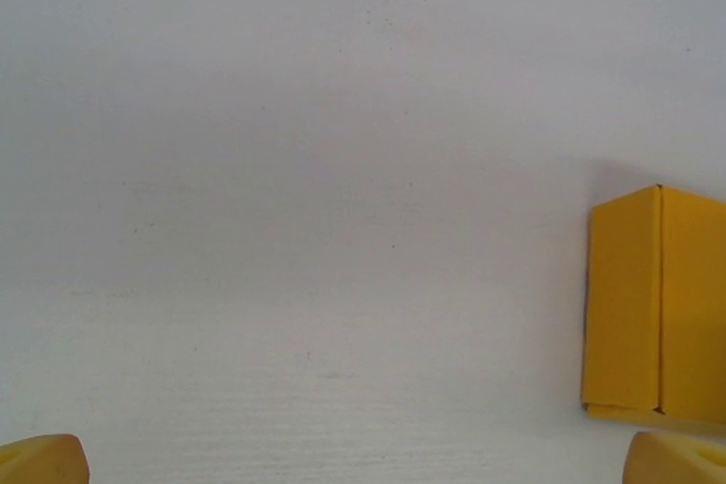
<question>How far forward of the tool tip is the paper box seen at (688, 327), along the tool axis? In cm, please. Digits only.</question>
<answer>12.3</answer>
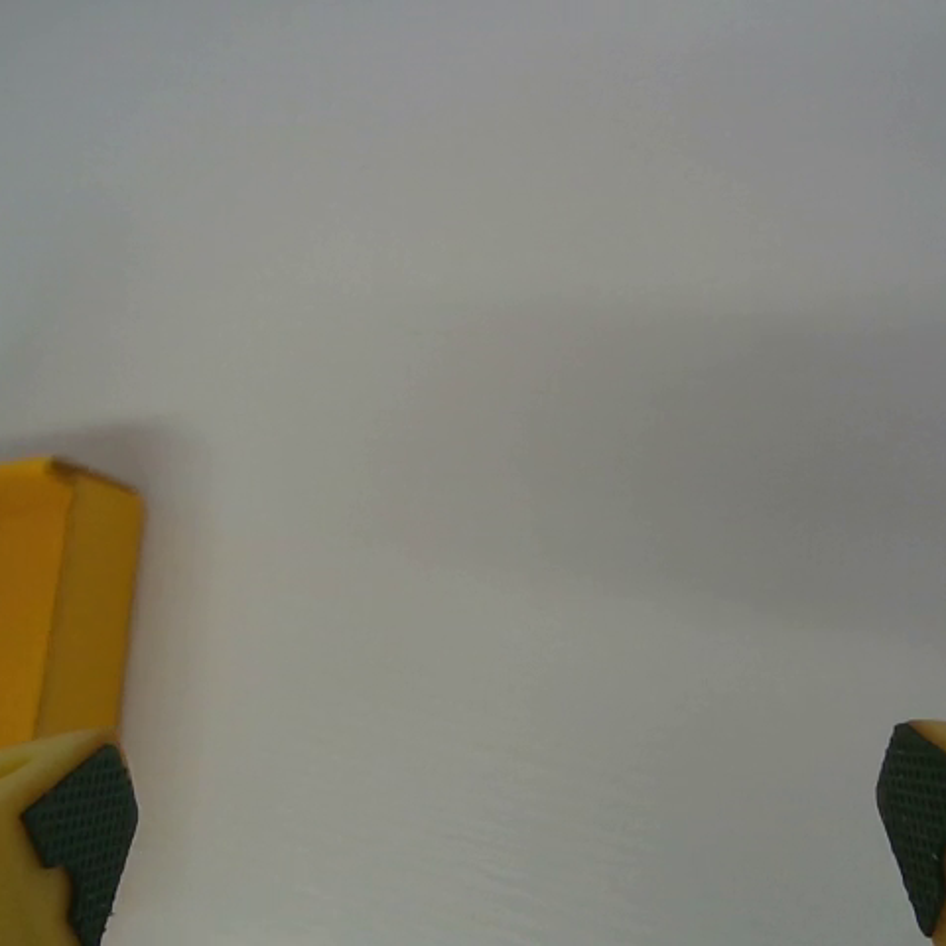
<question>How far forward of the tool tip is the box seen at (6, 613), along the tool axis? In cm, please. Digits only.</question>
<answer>16.5</answer>
